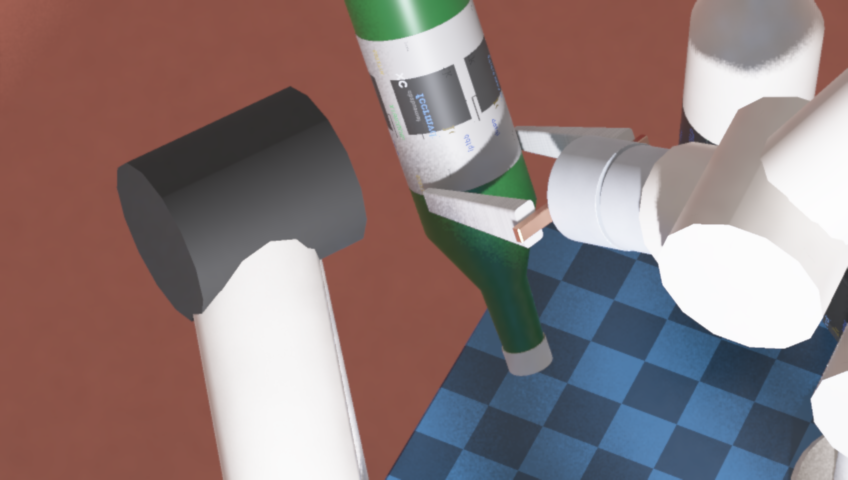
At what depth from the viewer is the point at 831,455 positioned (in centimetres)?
186.3

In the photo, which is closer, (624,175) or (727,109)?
(624,175)

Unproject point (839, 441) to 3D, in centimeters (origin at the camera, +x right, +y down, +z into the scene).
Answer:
(25.7, 12.5, 173.5)

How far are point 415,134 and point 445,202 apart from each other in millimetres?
47

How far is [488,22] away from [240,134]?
2.06 m

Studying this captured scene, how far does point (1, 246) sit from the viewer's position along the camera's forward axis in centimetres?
310.9

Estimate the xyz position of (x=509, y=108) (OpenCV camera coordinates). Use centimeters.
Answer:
(9.9, -15.2, 323.8)

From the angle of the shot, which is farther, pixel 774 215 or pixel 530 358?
pixel 530 358

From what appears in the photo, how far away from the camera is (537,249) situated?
6.643ft

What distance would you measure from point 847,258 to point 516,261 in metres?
0.29

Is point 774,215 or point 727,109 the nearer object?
point 774,215

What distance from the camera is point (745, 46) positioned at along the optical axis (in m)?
1.81

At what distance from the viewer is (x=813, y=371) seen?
1952mm

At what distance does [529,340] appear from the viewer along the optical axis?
6.026 feet

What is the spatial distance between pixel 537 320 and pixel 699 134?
0.569 feet

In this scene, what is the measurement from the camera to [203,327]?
1.29 meters

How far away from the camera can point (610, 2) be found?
3348 mm
